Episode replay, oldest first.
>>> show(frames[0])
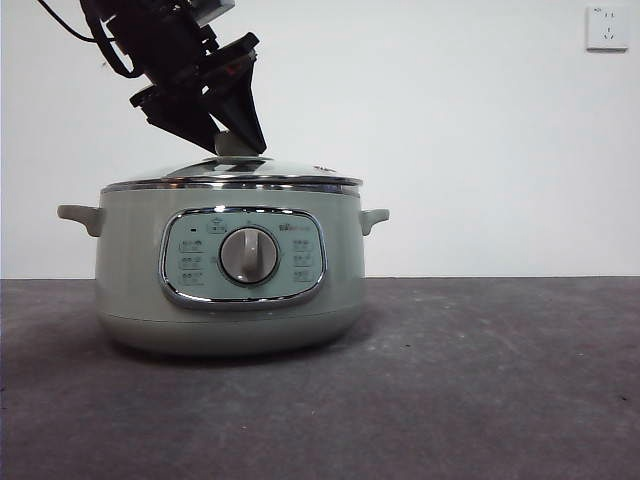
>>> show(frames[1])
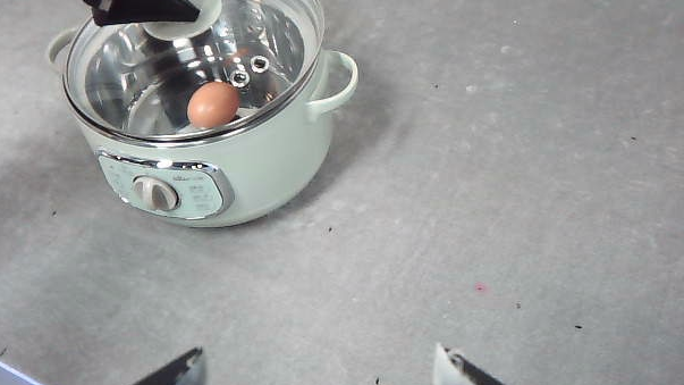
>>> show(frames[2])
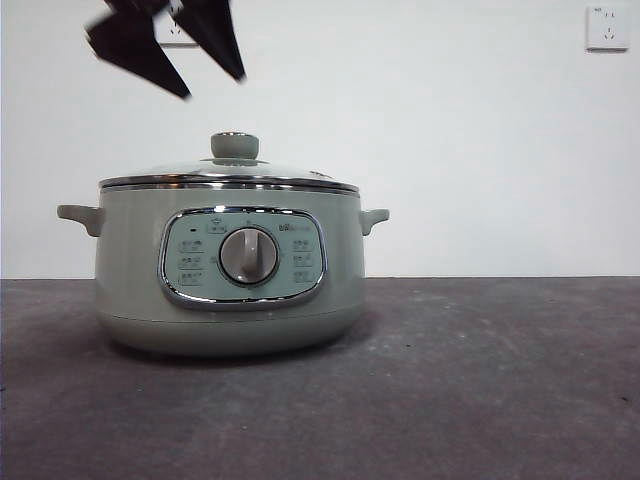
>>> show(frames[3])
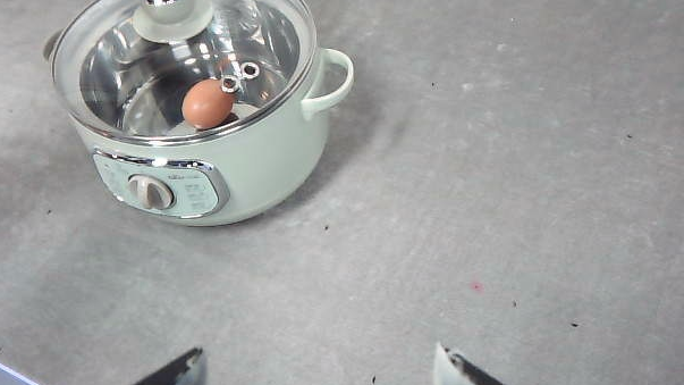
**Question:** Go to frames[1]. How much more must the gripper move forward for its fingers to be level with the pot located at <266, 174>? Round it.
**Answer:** 34 cm.

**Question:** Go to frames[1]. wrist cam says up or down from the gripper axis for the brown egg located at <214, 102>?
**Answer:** Up.

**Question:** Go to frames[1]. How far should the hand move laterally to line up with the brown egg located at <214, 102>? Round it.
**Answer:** Left 11 cm.

